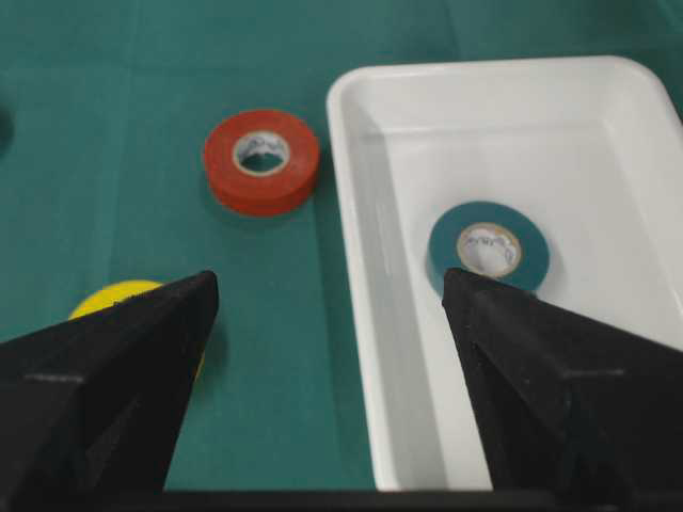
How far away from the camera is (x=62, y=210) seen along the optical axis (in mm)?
449

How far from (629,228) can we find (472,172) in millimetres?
103

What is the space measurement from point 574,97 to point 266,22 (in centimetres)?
23.4

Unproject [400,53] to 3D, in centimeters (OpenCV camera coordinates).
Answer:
(4.5, -15.7, 50.7)

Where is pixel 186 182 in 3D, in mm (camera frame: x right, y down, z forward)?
(-101, -57, 457)

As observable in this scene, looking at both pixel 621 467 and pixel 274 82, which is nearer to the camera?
pixel 621 467

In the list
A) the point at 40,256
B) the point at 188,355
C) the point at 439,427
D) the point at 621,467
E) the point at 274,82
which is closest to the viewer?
the point at 621,467

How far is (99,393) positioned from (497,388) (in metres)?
0.070

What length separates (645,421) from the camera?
0.260 ft

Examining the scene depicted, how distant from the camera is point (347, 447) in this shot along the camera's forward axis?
36.5 cm

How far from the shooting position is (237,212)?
0.443 m

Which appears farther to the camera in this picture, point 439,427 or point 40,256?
point 40,256

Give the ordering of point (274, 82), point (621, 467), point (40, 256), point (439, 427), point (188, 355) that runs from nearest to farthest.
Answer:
point (621, 467) → point (188, 355) → point (439, 427) → point (40, 256) → point (274, 82)

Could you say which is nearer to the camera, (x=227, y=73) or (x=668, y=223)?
(x=668, y=223)

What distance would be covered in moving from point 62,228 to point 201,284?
33.5 cm

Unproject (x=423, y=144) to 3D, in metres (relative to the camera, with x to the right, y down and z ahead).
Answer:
(0.056, -0.084, 0.466)

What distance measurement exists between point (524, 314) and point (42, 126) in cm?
45.2

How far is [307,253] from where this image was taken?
0.426m

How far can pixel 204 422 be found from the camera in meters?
0.372

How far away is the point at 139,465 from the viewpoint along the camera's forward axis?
0.389 ft

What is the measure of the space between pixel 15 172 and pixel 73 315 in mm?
131

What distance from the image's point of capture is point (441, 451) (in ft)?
1.190

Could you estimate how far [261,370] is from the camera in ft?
1.276
